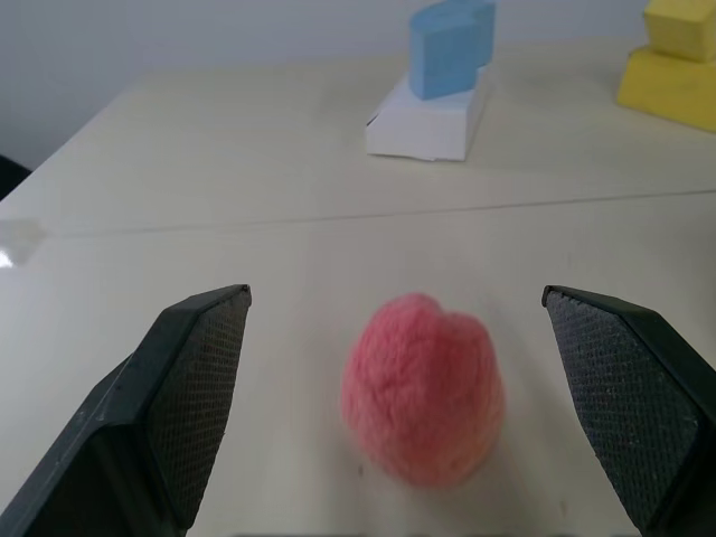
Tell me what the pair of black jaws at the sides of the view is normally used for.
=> They are normally used for gripping and picking up objects.
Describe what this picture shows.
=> A fuzzy pinkish-red object sits on a pale surface between two black gripper fingers, with blue, white and yellow blocks in the background.
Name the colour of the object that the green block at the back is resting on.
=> The block is blue, not green; it rests on a white object.
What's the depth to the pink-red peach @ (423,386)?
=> approximately 13.4 centimetres
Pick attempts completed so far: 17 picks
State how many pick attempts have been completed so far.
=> 17 picks
